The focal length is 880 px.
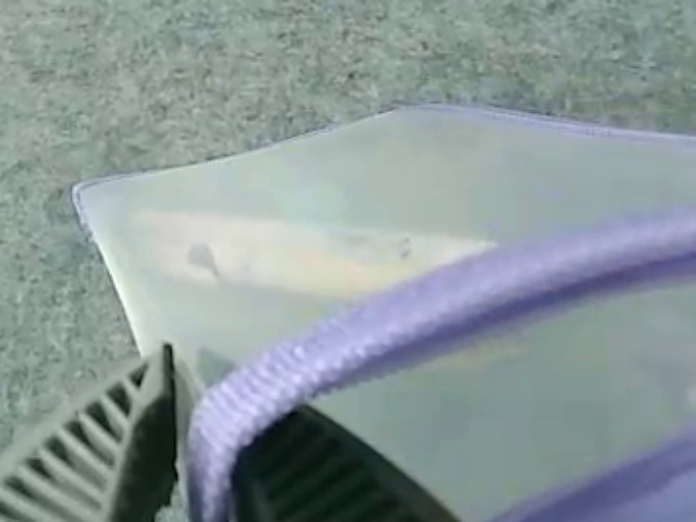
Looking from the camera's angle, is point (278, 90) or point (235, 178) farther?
point (278, 90)

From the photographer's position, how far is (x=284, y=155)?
11.96 inches

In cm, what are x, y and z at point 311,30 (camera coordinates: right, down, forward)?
(-1.3, -8.7, 32.9)

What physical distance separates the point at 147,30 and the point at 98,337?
0.395 feet

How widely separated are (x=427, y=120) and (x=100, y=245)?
12.2 cm

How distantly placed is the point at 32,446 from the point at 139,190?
0.204 m

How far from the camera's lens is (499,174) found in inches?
11.34

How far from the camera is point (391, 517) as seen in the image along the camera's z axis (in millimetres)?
99

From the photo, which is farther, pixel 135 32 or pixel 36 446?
pixel 135 32

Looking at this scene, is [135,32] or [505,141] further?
[135,32]

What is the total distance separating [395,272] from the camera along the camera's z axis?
26.4 centimetres

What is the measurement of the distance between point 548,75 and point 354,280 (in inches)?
4.71

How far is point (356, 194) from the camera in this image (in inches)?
11.07

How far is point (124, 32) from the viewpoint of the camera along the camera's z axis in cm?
32.5

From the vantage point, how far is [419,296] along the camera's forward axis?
0.367 feet

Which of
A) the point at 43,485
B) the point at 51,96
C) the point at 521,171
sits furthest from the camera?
the point at 51,96

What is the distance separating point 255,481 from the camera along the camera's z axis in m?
0.106

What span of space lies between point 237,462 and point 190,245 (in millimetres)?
171

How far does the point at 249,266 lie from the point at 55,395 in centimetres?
7.7

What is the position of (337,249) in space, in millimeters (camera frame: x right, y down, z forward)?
(-3, -4, 270)

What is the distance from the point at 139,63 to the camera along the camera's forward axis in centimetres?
32.1

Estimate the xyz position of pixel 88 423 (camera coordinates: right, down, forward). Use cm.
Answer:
(-3.3, 2.1, 11.1)

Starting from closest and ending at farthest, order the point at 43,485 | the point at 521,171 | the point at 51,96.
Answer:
the point at 43,485
the point at 521,171
the point at 51,96
